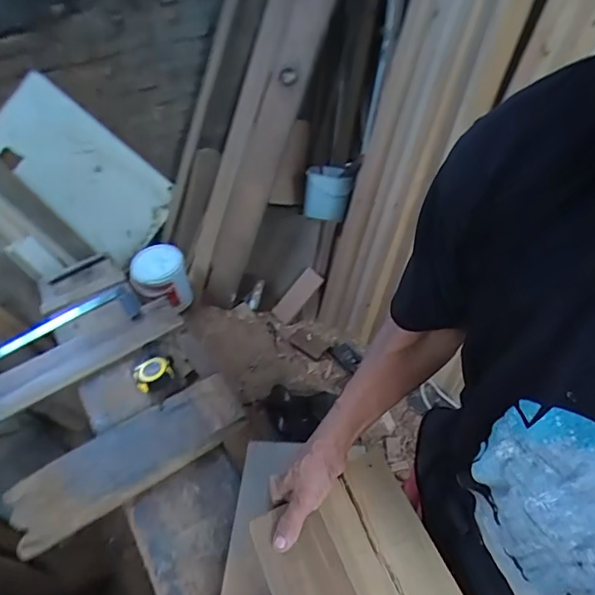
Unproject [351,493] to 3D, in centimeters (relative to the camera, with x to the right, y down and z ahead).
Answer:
(6.6, 24.1, 59.3)

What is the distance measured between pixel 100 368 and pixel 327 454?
0.580m

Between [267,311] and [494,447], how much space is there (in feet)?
5.112

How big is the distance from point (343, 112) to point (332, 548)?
2108mm

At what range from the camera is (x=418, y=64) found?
1453 mm

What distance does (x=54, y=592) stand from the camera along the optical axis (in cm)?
104.9

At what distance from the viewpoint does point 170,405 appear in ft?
2.855

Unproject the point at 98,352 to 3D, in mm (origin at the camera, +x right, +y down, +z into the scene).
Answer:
(-411, 114, 994)

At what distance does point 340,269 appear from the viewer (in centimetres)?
180.2

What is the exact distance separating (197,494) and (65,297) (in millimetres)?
593

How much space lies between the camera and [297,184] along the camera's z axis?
77.94 inches

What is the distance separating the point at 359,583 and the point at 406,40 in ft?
4.916

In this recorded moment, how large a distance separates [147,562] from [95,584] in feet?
1.824

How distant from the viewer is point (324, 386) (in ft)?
5.434

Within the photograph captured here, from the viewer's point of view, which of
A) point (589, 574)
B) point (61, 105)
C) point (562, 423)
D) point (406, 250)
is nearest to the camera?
point (562, 423)

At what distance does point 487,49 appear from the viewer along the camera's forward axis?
1333 mm

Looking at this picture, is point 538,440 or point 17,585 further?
point 17,585

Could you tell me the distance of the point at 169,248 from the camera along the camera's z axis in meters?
1.673

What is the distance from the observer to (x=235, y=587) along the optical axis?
0.647 m

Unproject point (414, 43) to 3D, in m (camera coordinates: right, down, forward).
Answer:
(0.354, -0.769, 1.459)

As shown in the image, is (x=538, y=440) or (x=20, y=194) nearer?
(x=538, y=440)

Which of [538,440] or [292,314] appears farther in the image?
[292,314]

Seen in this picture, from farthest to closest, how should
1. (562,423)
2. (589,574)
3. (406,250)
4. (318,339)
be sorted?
(318,339)
(406,250)
(589,574)
(562,423)
